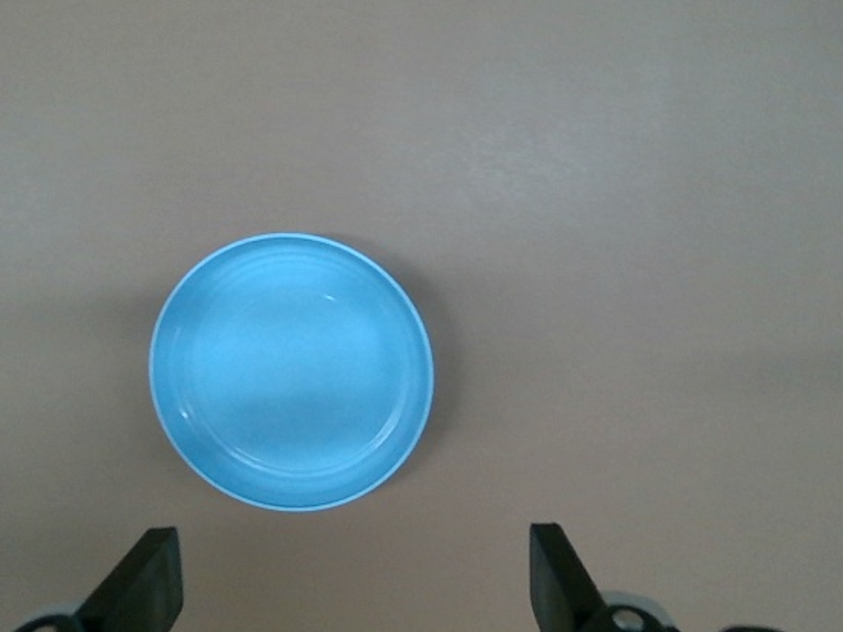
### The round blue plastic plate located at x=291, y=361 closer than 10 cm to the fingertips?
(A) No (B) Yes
A

